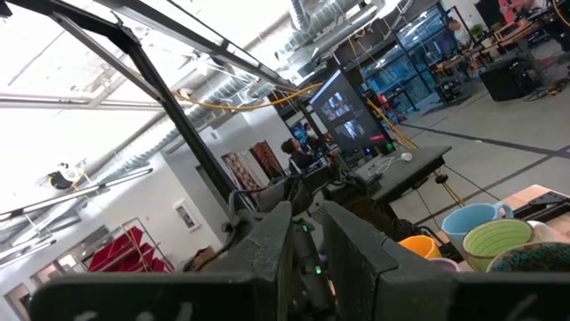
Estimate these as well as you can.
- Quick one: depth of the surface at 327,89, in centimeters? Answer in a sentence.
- The range from the camera to the surface at 327,89 is 134 cm.
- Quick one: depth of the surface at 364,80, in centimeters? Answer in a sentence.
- The range from the camera to the surface at 364,80 is 551 cm.
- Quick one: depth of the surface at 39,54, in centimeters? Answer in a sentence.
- The range from the camera to the surface at 39,54 is 240 cm.
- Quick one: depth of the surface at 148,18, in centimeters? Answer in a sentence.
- The range from the camera to the surface at 148,18 is 153 cm.
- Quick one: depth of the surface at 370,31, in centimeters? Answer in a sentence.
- The range from the camera to the surface at 370,31 is 541 cm.
